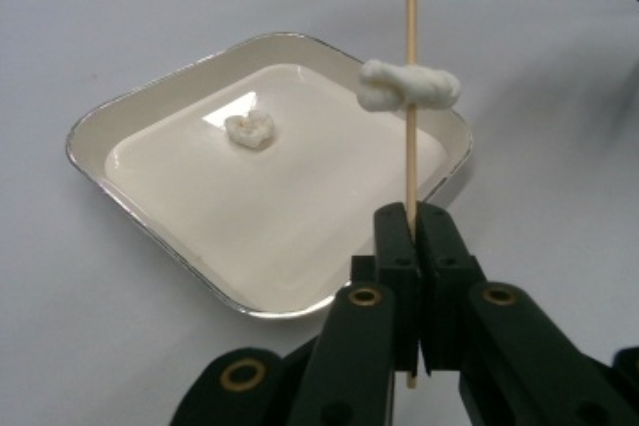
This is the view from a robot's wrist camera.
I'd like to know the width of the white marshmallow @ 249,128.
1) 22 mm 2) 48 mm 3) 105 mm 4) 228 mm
1)
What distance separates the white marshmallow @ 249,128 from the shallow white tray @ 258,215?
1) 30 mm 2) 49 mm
2)
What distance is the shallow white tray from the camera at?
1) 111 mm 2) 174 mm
2)
